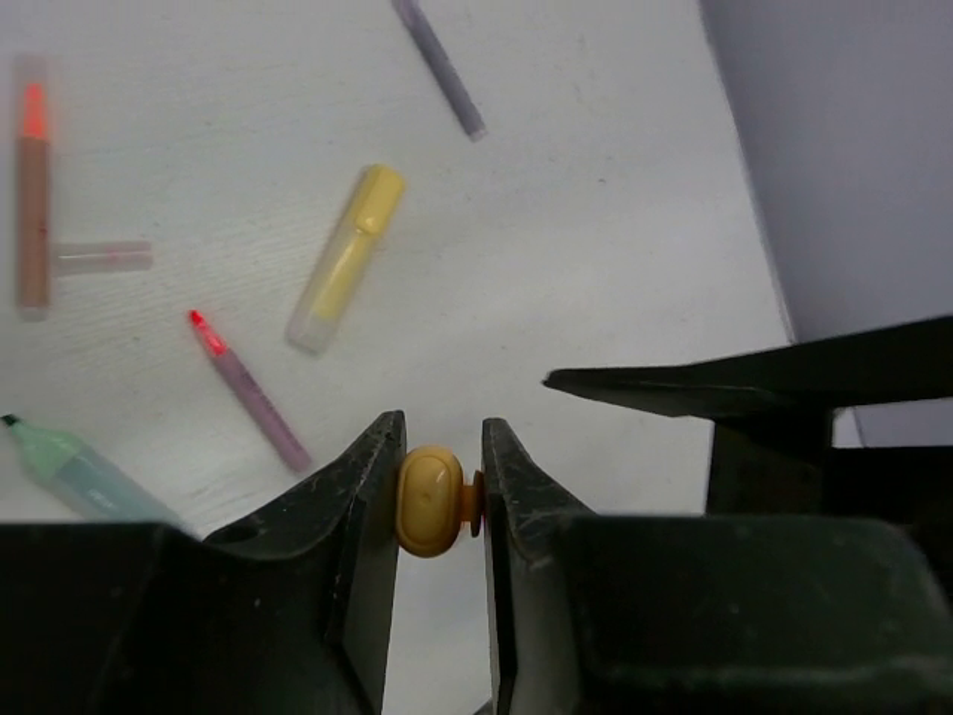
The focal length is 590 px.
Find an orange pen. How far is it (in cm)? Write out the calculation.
Position in the image: (34, 133)
Edge pixels: (31, 78), (34, 318)
Size in pixels = sqrt((34 - 31)^2 + (318 - 78)^2) = 240 px
True size: about 11.0 cm
Depth = focal length * true size / size in pixels = 590 * 11.0 / 240 = 27.0 cm
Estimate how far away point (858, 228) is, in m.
0.557
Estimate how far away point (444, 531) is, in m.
0.132
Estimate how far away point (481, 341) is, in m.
0.392
